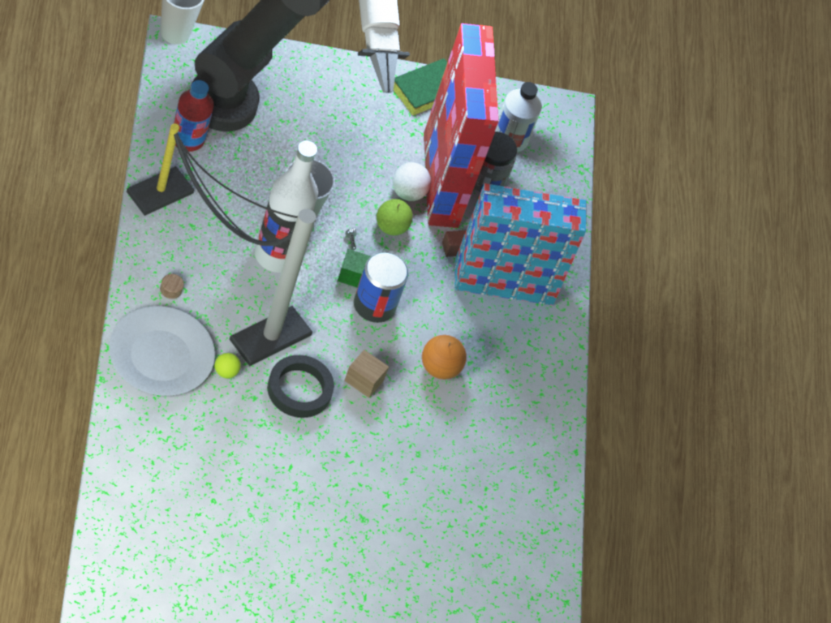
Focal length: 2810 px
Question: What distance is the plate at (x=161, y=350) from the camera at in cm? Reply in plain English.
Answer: About 463 centimetres from the camera.

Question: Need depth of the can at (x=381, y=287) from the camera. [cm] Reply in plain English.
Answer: Close to 467 centimetres.

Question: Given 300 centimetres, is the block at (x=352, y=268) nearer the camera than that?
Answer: No

